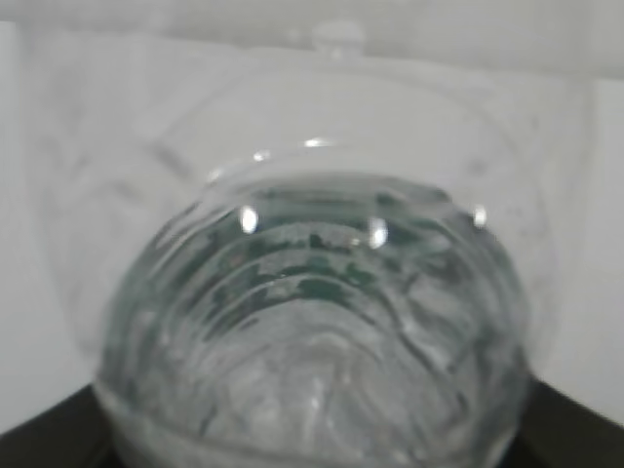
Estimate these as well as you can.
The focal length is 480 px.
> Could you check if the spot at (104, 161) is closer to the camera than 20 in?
Yep.
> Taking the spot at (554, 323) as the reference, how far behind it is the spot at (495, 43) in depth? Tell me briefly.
Approximately 6.9 in.
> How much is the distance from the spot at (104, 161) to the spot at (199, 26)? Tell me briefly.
About 7.6 in apart.
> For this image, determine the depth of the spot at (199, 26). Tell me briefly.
Estimated at 16.2 in.
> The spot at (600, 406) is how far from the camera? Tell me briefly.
It's about 6.0 in away.
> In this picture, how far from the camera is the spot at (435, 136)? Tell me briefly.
Looks like 11.1 in.
